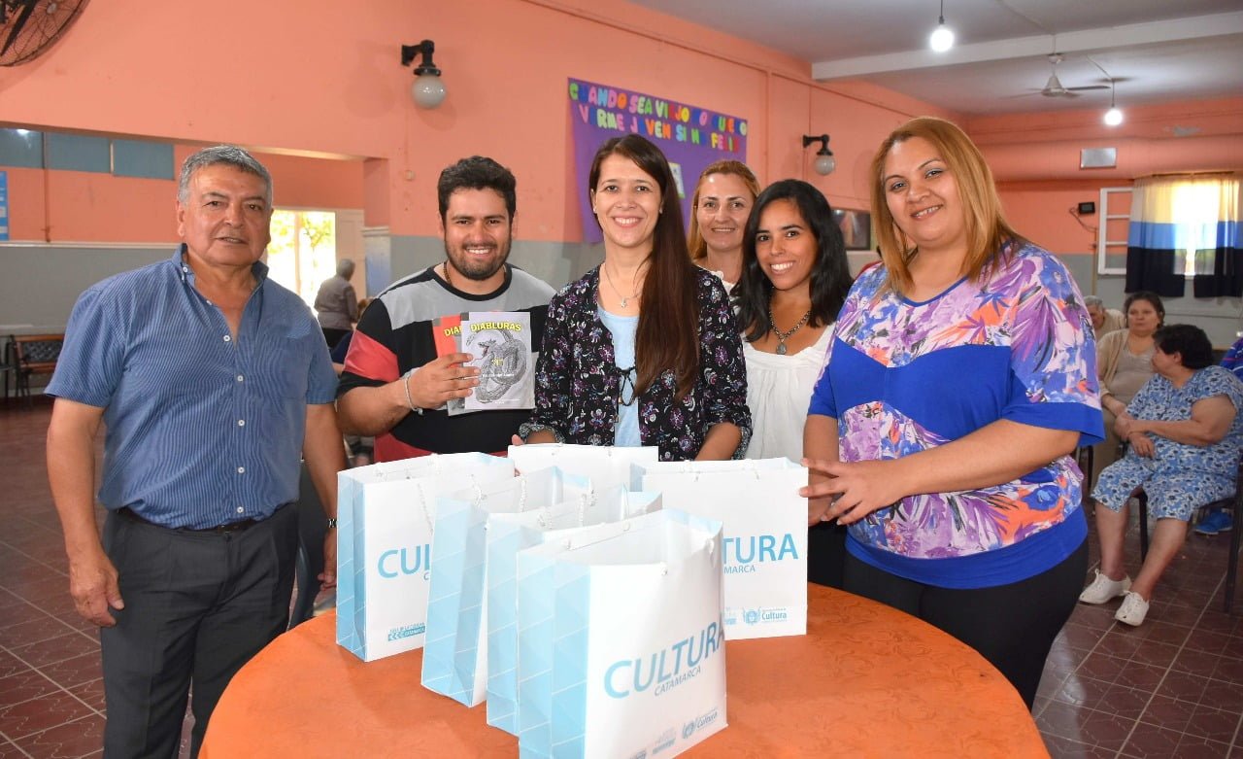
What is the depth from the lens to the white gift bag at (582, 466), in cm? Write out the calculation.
Opposite edges: (507, 454), (658, 461)
True span across the view: about 26.9 cm
Span in the image = sqrt((658 - 507)^2 + (461 - 454)^2) = 151 px
Focal length: about 920 px
Distance from the camera = focal length * true span / span in the image = 920 * 26.9 / 151 = 163.9 cm
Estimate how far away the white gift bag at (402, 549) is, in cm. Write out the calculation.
Opposite edges: (419, 456), (419, 648)
True span across the view: about 30.5 cm
Span in the image = 648 - 456 = 192 px
Distance from the camera = focal length * true span / span in the image = 920 * 30.5 / 192 = 146.1 cm
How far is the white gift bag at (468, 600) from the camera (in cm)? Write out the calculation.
Opposite edges: (549, 467), (433, 692)
True span across the view: about 36.3 cm
Span in the image = sqrt((549 - 433)^2 + (692 - 467)^2) = 253 px
Distance from the camera = focal length * true span / span in the image = 920 * 36.3 / 253 = 132.0 cm
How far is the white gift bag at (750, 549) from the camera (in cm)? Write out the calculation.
Opposite edges: (727, 460), (726, 640)
True span across the view: about 30.4 cm
Span in the image = sqrt((727 - 726)^2 + (640 - 460)^2) = 180 px
Distance from the camera = focal length * true span / span in the image = 920 * 30.4 / 180 = 155.4 cm
